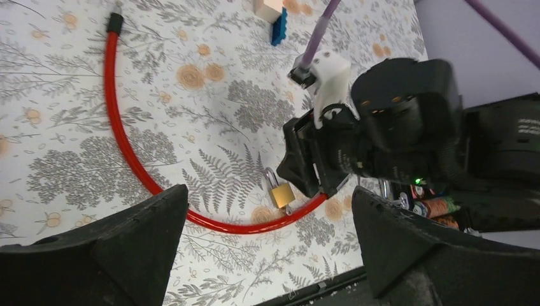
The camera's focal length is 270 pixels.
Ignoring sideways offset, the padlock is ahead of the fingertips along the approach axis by 14.8 centimetres.
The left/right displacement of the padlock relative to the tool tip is 1.9 centimetres to the right.
